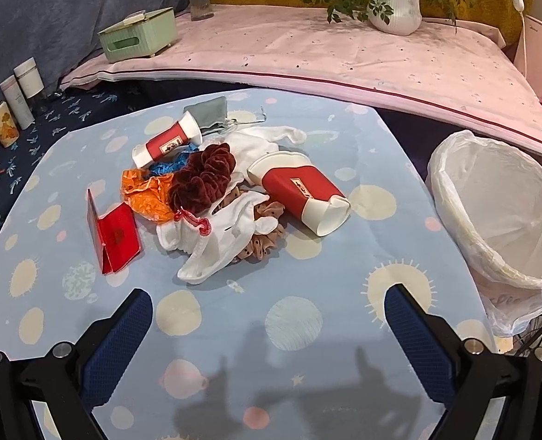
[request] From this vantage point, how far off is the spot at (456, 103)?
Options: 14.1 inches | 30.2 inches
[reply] 14.1 inches
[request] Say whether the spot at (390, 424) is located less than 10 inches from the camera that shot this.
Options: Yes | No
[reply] Yes
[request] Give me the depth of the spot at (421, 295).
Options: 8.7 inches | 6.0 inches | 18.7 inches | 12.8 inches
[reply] 8.7 inches
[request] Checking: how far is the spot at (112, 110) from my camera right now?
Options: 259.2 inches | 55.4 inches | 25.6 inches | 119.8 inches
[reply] 25.6 inches
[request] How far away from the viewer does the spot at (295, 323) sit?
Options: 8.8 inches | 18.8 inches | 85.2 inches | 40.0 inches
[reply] 8.8 inches
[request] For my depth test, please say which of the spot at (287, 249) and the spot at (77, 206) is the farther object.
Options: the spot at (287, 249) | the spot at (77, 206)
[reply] the spot at (77, 206)
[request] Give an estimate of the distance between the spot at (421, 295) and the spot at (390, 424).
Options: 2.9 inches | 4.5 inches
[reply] 4.5 inches
